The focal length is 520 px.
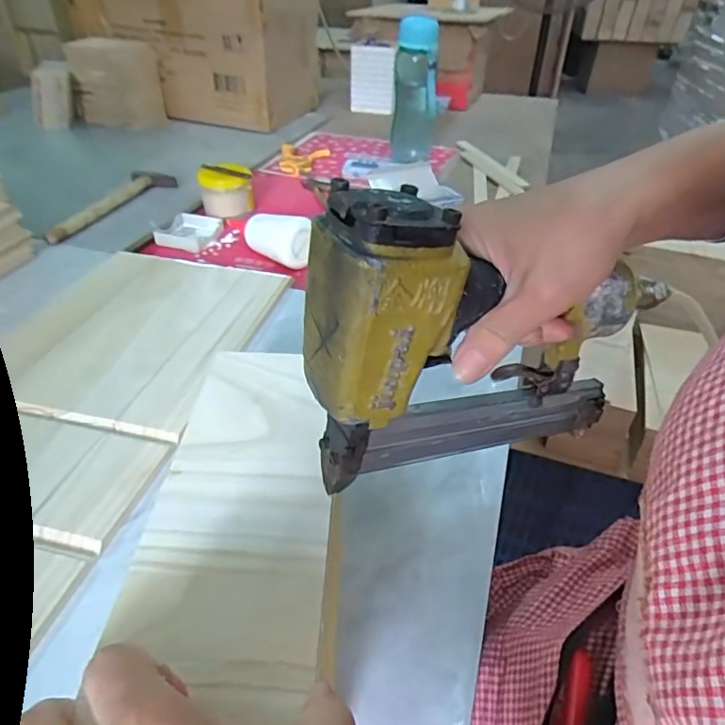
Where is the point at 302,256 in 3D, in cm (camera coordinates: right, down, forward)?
(-7.6, -13.4, 66.4)

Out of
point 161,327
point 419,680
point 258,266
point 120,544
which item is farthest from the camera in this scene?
point 258,266

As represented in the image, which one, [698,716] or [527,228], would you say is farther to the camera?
[527,228]

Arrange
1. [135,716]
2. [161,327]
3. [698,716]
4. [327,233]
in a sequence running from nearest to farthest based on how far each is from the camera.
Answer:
[698,716] < [135,716] < [327,233] < [161,327]

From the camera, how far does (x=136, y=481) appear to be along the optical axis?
380mm

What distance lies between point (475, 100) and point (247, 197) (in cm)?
94.4

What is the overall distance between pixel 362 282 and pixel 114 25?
48.58 inches

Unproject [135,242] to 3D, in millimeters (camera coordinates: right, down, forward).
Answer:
(-308, -162, 710)

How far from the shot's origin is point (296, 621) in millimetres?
251

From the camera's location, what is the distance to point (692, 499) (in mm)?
157

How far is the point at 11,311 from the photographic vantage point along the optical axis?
21.59 inches

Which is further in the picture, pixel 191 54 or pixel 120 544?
pixel 191 54

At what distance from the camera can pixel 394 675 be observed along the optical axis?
290 millimetres

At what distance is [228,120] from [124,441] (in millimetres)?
957

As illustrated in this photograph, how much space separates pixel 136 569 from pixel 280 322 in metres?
0.328

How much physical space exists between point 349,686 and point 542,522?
0.705 m

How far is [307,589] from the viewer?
26.4 cm

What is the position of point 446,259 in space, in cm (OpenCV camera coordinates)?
(3.6, -4.4, 22.1)

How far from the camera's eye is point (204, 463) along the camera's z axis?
0.324m

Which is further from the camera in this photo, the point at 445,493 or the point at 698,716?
the point at 445,493

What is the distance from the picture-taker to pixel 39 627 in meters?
0.301

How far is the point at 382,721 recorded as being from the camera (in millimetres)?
273

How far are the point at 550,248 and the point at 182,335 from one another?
383 millimetres
